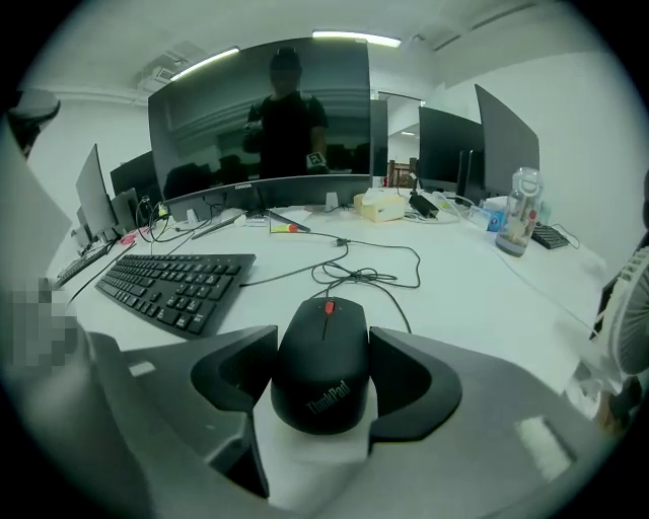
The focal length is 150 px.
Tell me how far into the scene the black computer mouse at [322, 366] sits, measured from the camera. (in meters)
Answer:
0.078 meters
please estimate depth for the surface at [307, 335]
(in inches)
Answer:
3.8 inches
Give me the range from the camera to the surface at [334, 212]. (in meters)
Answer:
0.466 meters
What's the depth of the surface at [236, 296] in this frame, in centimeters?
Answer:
16.9 centimeters
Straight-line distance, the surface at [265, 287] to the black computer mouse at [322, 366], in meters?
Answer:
0.132 meters
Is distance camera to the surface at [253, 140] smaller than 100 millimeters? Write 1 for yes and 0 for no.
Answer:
0
